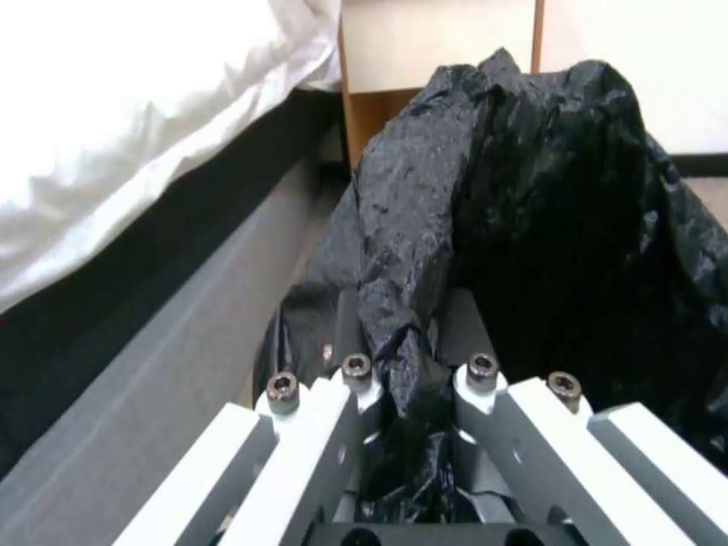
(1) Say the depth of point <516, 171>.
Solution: 146 mm.
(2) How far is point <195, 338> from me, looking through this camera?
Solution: 509 mm.
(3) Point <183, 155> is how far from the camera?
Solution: 426 mm.
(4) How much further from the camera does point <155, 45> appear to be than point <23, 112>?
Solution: 105 mm.
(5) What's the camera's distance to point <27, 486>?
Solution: 328 mm.
